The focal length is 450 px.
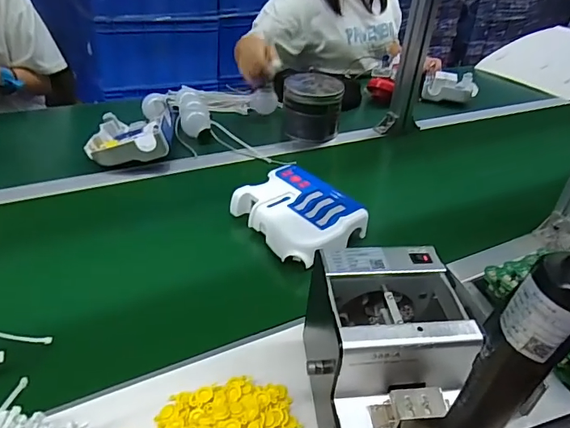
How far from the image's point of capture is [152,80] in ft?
6.47

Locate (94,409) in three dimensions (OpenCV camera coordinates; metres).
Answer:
(-0.185, 0.190, 0.443)

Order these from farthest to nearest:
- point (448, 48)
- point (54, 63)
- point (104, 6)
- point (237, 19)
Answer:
point (448, 48) > point (237, 19) > point (104, 6) > point (54, 63)

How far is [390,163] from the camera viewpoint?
1.05m

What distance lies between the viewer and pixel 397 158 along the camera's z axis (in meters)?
1.05

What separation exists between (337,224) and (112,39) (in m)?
1.56

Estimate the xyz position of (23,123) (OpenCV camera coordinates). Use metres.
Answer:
(-0.648, -0.224, 1.140)

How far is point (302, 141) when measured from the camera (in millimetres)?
1007

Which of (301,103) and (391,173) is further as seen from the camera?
(391,173)

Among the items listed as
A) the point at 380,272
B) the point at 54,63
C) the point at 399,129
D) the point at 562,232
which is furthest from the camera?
the point at 54,63

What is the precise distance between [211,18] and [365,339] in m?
1.85

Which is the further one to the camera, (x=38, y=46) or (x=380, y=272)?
(x=38, y=46)

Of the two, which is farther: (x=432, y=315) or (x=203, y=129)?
(x=203, y=129)

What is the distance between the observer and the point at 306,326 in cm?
51.8

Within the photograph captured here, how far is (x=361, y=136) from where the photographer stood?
1.03 metres

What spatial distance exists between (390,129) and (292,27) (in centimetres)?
43.7

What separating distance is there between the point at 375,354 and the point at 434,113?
0.97m

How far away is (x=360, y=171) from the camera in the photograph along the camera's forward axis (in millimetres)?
1050

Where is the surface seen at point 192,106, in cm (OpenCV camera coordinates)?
(-19.8, -23.0, 97.2)

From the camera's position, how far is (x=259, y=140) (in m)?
1.11

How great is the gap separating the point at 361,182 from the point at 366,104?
262 mm

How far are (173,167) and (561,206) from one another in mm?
691

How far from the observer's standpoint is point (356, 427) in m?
0.37
